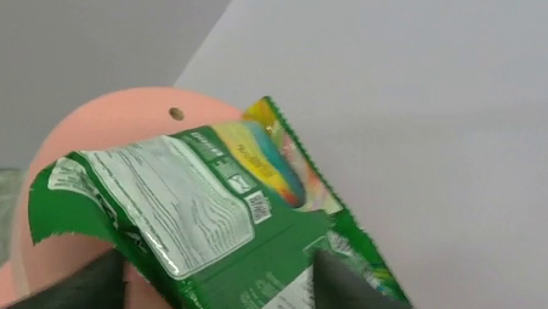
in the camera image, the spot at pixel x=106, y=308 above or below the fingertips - below
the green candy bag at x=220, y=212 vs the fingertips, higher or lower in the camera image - higher
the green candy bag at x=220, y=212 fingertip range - 1.4 inches
